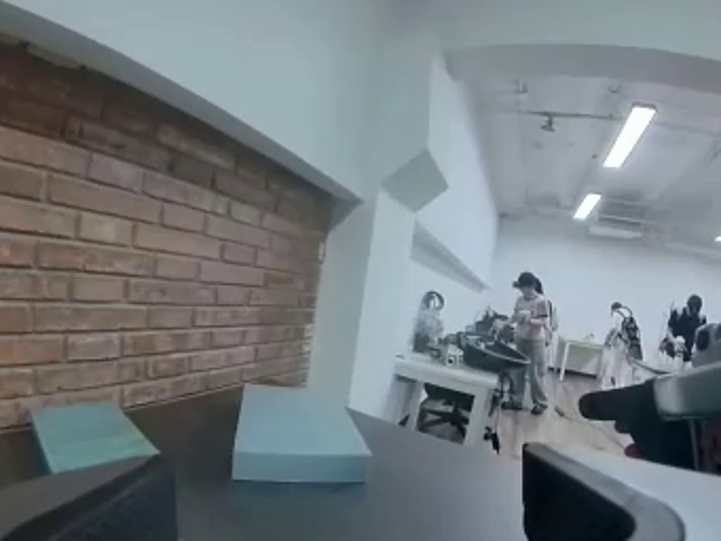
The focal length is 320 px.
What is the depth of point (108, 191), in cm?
51.5
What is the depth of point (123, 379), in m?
0.594
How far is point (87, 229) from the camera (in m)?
0.494
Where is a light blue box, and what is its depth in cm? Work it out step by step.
Position in the image: (292, 434)
Edge pixels: (238, 432), (363, 437)
Apparent size = √((363 - 238)² + (437 - 432)²) = 125 px
Real size ≈ 22.8 cm
Depth = focal length × real size / apparent size = 320 × 22.8 / 125 = 58.4 cm
